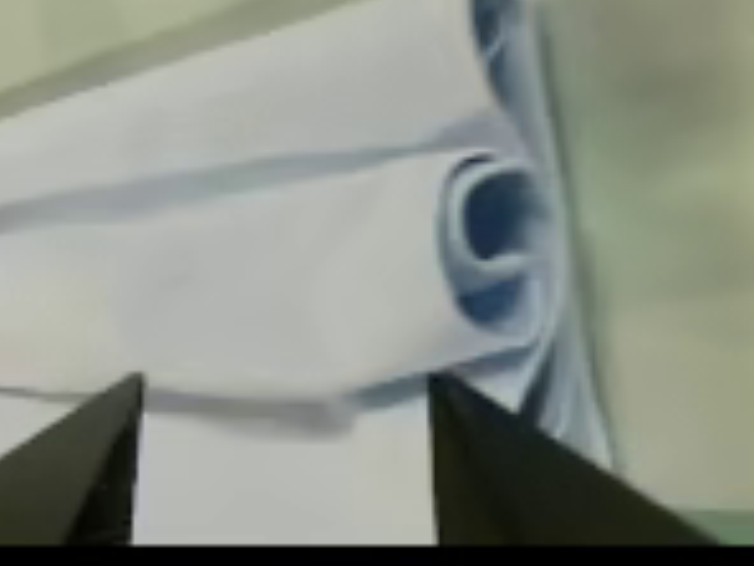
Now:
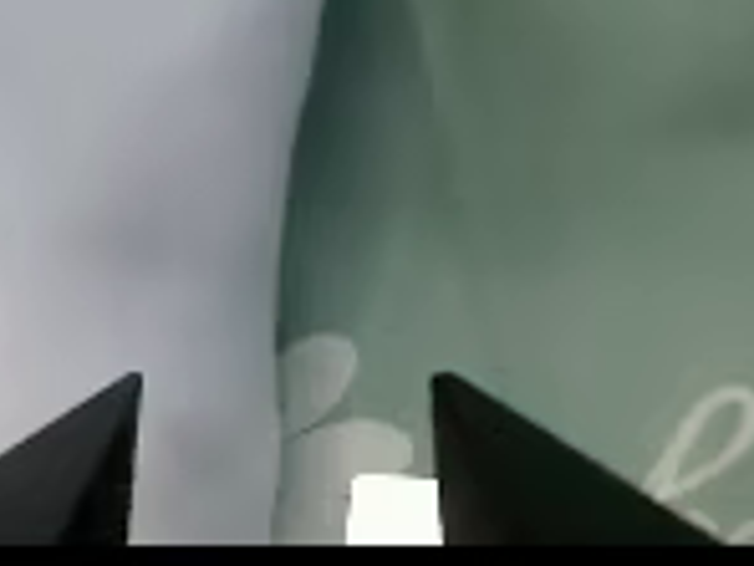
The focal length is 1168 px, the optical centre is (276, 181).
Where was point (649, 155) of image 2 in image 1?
out of view
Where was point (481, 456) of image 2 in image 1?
on the gripper
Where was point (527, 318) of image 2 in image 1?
out of view
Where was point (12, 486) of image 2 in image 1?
on the gripper
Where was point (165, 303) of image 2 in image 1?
out of view
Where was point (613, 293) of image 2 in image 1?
out of view
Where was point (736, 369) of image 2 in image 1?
out of view
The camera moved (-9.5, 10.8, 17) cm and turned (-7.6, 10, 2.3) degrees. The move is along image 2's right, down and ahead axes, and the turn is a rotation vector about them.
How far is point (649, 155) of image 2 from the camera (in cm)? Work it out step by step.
In image 1: out of view, so can't triangulate
Estimated depth ≈ 17.1 cm
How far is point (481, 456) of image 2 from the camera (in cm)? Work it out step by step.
In image 1: it moves with the camera, so can't triangulate
Estimated depth ≈ 16.4 cm
